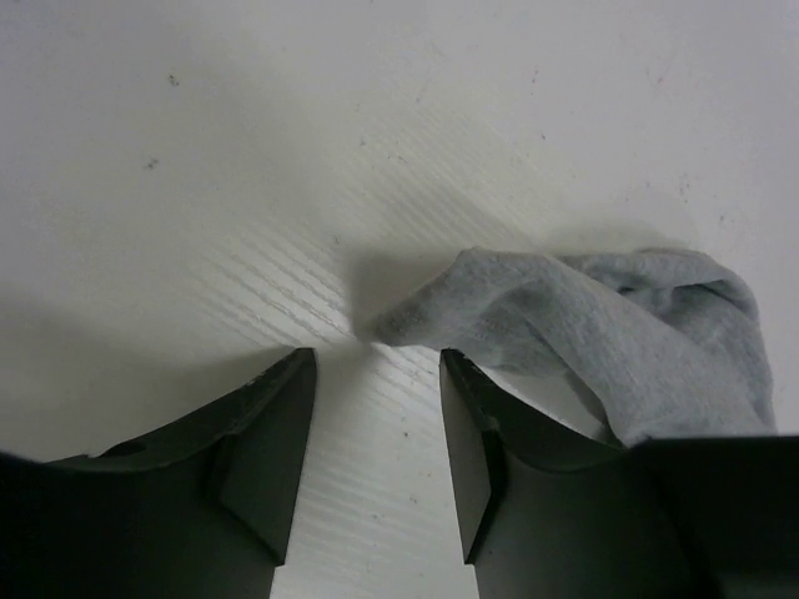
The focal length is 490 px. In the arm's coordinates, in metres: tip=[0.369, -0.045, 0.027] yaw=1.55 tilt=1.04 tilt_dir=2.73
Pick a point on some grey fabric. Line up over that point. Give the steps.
Grey fabric: pixel (656, 327)
Spot straight below the gripper: (352, 358)
Gap right in the picture ≈ 0.125 m
Gap up in the picture ≈ 0.010 m
Picture right, in the arm's axes = (cos(yaw), sin(yaw)) = (cos(1.55), sin(1.55)) = (0.021, 1.000)
Picture up, in the arm's axes = (-sin(yaw), cos(yaw)) = (-1.000, 0.021)
Move = gap right × picture right + gap up × picture up = 0.125 × (0.021, 1.000) + 0.010 × (-1.000, 0.021) = (-0.007, 0.125) m
Target = tip + move = (0.369, -0.045) + (-0.007, 0.125) = (0.362, 0.080) m
Distance to move = √((-0.007)² + 0.125²) = 0.125 m
Lined up already (within 0.02 m)? 0.125 ≥ 0.02, so no
